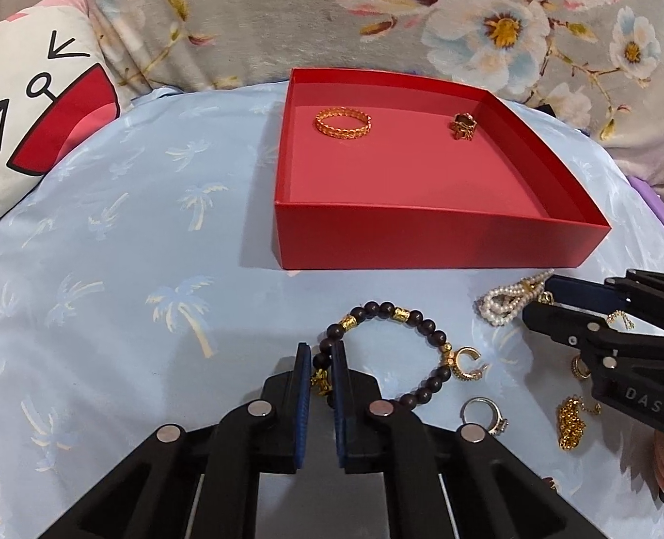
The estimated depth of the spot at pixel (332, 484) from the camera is 96 mm.
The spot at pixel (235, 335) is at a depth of 137 mm.
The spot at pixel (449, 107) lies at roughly 309 mm from the camera.
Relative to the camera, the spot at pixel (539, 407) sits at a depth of 117 mm.
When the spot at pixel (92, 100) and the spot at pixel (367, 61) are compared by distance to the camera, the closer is the spot at pixel (92, 100).
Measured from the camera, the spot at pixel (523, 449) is 103 mm away.
